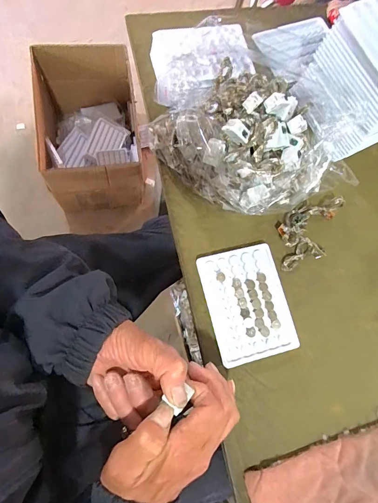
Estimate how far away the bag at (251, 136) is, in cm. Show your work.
Opposite edges: (147, 126), (356, 184)
Physical size ≈ 26.1 cm
Size in the image = sqrt((356 - 147)^2 + (184 - 126)^2) = 217 px
Focal length ≈ 320 px
Distance = focal length * physical size / size in the image = 320 * 26.1 / 217 = 38.5 cm
